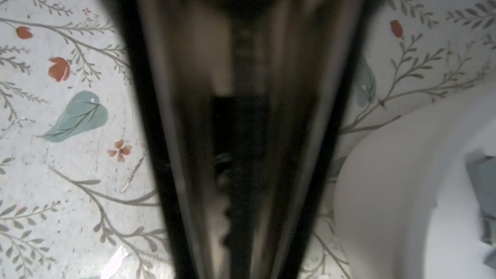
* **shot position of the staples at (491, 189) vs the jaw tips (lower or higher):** higher
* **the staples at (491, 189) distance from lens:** 12.3 centimeters
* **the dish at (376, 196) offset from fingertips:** right by 4.8 centimeters, up by 3.3 centimeters and back by 0.4 centimeters
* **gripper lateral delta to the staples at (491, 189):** right by 14.0 centimeters
